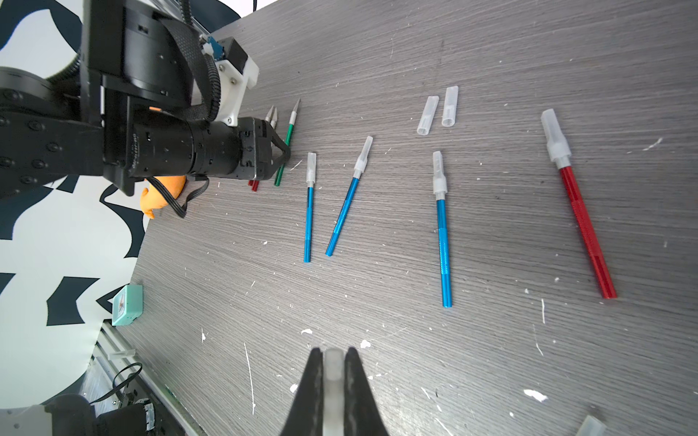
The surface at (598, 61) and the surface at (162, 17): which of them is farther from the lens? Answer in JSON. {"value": "surface at (598, 61)"}
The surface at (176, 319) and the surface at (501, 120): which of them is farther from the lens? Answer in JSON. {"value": "surface at (176, 319)"}
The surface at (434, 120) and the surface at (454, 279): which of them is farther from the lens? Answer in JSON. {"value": "surface at (434, 120)"}
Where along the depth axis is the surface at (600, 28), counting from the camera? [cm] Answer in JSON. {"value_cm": 21.0}
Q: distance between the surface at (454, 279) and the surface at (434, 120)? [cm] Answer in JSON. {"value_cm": 16.1}
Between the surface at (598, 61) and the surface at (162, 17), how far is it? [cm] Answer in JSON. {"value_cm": 34.7}
